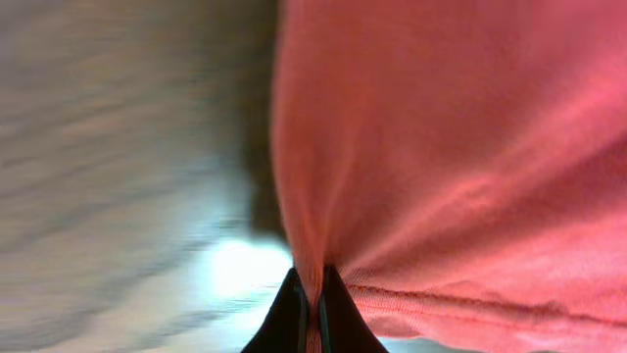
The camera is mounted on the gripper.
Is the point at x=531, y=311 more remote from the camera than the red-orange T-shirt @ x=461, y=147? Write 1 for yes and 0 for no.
1

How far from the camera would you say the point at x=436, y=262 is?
9.9 centimeters

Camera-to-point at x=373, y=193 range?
9.3 centimeters

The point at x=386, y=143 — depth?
8.9 centimeters

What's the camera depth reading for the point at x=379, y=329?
10.7 centimeters

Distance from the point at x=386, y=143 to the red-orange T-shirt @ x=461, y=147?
2.1 centimeters

